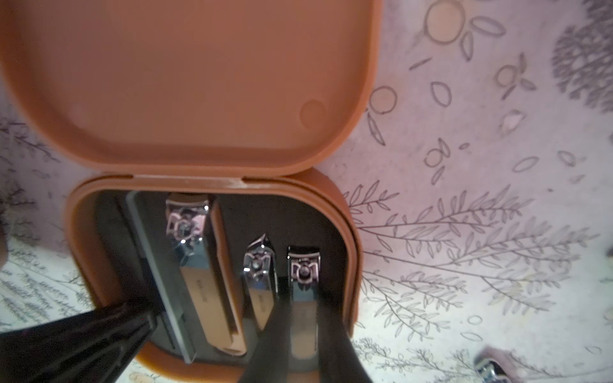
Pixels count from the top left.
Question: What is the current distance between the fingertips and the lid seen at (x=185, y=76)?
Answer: ~9.5 cm

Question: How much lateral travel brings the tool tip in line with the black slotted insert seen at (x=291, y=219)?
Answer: 0.5 cm left

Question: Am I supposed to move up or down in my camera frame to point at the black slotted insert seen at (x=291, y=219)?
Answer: up

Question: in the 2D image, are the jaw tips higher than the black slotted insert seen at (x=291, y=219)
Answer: no

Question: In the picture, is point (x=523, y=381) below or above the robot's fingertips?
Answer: below

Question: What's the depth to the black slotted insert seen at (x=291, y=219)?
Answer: ~8.0 cm

